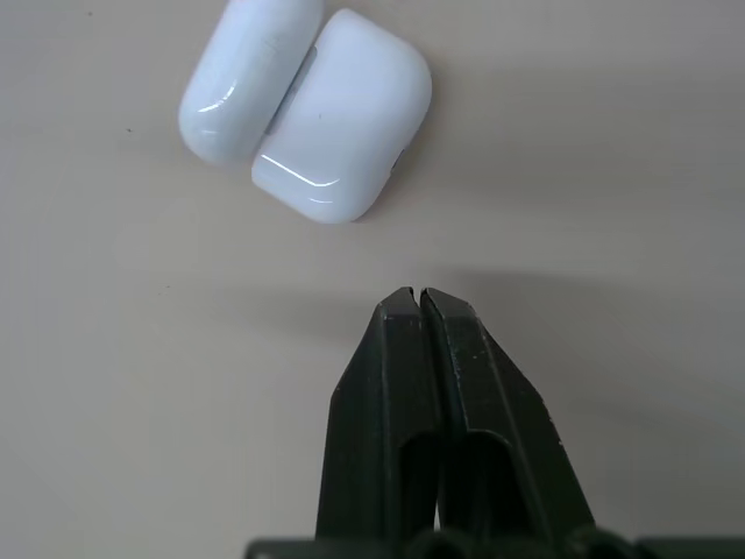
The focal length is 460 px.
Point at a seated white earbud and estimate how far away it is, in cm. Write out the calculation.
Location: (324, 115)
Edge pixels: (207, 46), (400, 153)
Span in pixels = √((400 − 207)² + (153 − 46)²) = 221 px
True span ≈ 5.1 cm
Distance from the camera = focal length × true span ÷ span in pixels = 460 × 5.1 ÷ 221 = 10.6 cm
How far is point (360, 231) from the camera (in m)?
0.121
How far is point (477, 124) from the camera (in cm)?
11.5
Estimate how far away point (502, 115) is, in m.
0.114
